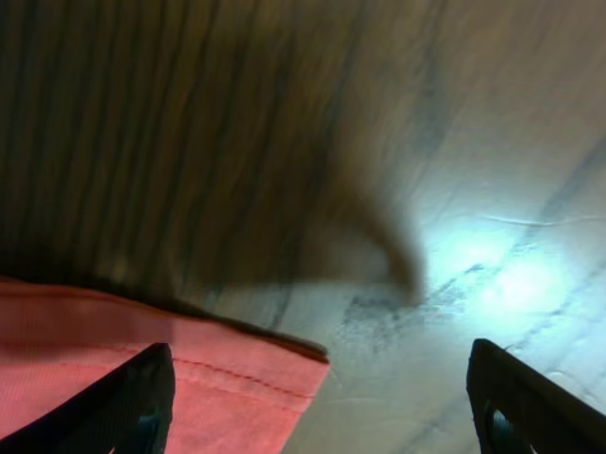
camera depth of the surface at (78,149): 9.6 cm.
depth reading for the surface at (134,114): 9.4 cm.
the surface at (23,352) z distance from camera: 10.9 cm.
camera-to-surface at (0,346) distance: 10.8 cm.
